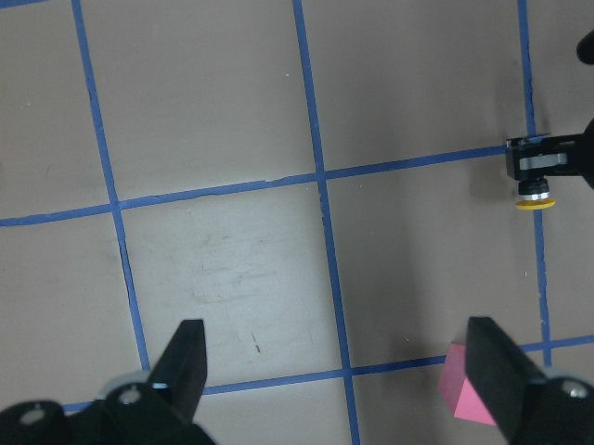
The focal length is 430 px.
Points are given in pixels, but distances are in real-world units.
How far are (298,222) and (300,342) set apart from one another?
0.471 ft

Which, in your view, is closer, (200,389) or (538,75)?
(200,389)

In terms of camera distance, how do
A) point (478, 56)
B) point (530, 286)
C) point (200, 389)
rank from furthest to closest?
1. point (530, 286)
2. point (478, 56)
3. point (200, 389)

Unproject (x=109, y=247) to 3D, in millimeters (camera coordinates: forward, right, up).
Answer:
(502, -226, -31)

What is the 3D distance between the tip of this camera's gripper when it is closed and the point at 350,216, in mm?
343

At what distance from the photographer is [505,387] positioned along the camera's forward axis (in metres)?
0.115

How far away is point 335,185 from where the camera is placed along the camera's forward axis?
49.2 centimetres

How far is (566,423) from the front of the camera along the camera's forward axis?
8.6 cm

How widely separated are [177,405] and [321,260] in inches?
15.53

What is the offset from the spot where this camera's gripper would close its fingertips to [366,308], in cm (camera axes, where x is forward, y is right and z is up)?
(35.1, 6.1, -6.4)

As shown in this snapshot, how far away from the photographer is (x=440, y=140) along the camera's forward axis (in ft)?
1.592

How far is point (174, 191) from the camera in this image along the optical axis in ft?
1.619

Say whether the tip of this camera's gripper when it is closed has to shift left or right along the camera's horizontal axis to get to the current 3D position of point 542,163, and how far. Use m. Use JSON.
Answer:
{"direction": "right", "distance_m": 0.220}

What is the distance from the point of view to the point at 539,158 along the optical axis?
0.420 meters

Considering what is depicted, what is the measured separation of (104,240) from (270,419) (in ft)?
0.956

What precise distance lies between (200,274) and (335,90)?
260 millimetres

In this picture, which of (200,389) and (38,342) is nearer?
(200,389)

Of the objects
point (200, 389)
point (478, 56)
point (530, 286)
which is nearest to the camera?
point (200, 389)

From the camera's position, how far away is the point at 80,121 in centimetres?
48.3

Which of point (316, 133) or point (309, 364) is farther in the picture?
point (309, 364)

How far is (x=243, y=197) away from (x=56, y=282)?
243mm

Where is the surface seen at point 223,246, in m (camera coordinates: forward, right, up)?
(0.501, -0.094, -0.029)

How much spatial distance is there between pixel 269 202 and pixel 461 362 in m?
0.278

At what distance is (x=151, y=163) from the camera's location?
49.0cm

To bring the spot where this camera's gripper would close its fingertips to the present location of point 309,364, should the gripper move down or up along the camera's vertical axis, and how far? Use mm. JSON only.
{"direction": "down", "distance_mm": 133}

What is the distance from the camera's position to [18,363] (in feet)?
1.704

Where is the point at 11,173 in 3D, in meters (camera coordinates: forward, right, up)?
(0.491, -0.332, 0.054)
